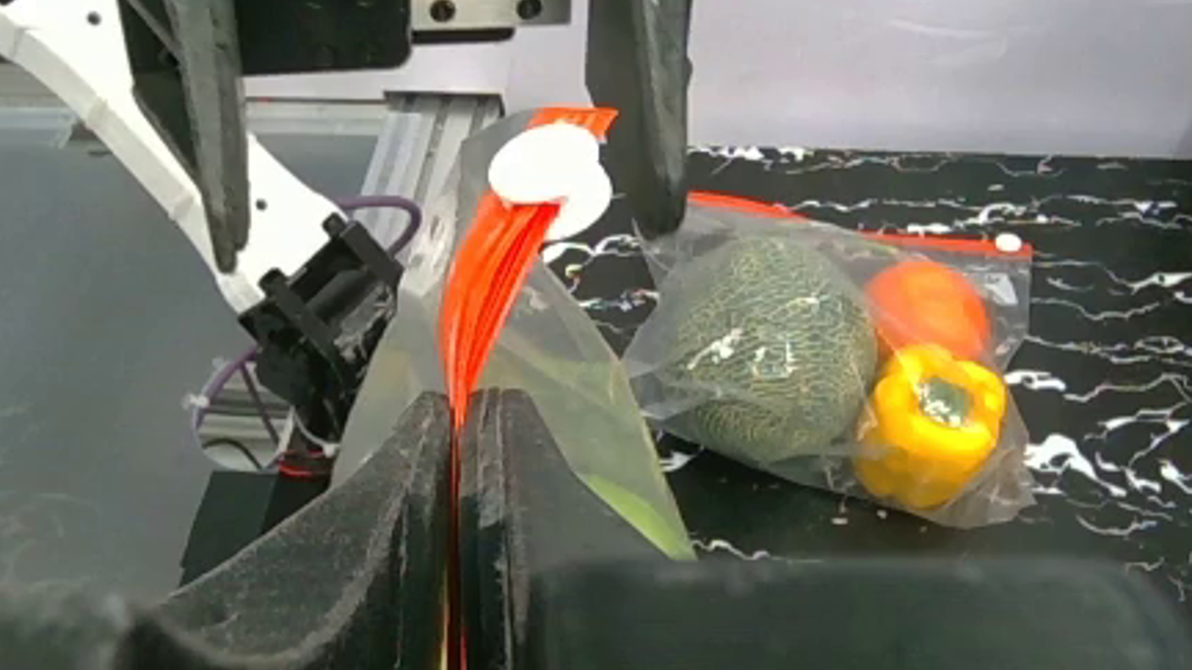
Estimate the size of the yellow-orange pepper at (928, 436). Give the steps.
Actual size ~ 8.1 cm
Edges: (908, 504), (953, 357)
Size in pixels = sqrt((953 - 908)**2 + (504 - 357)**2) = 154 px
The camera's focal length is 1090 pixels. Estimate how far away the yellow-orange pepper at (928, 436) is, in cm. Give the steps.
Depth = focal length * actual size / size in pixels = 1090 * 8.1 / 154 = 57.3 cm
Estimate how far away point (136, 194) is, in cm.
83.5
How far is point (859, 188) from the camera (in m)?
0.771
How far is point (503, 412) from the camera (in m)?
0.128
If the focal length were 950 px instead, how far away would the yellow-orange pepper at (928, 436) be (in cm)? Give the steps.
Depth = focal length * actual size / size in pixels = 950 * 8.1 / 154 = 50.0 cm
